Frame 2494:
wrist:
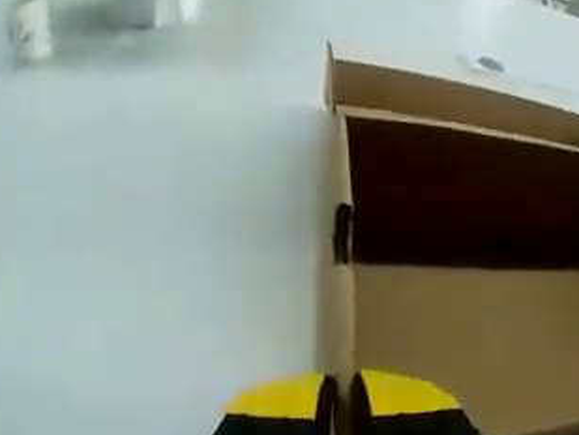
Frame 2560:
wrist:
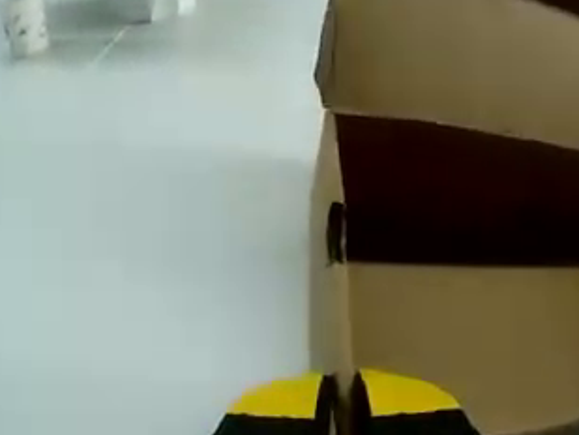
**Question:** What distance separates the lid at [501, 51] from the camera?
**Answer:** The z-distance from the camera to the lid at [501, 51] is 20.5cm.

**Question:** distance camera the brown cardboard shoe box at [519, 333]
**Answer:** From the viewpoint of this photo, the brown cardboard shoe box at [519, 333] is 19.8cm away.

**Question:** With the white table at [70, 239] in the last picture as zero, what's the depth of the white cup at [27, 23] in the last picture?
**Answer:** The range offset of the white cup at [27, 23] in the last picture beyond the white table at [70, 239] in the last picture is 13.4cm.

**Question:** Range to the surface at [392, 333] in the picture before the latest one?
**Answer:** The camera sees the surface at [392, 333] in the picture before the latest one at a depth of 20.4cm.

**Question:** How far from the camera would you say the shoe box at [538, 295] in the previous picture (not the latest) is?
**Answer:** The shoe box at [538, 295] in the previous picture (not the latest) appears at a camera distance of 21.8cm.

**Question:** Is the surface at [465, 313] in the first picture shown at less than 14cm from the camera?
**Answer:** No

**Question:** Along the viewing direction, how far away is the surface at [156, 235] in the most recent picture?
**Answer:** The image puts the surface at [156, 235] in the most recent picture at a depth of 24.7cm.

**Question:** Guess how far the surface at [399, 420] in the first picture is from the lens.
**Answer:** Relative to the camera, the surface at [399, 420] in the first picture sits at a depth of 8.0cm.

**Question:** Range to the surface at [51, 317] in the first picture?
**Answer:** From the look of it, the surface at [51, 317] in the first picture is 20.4cm from the camera.

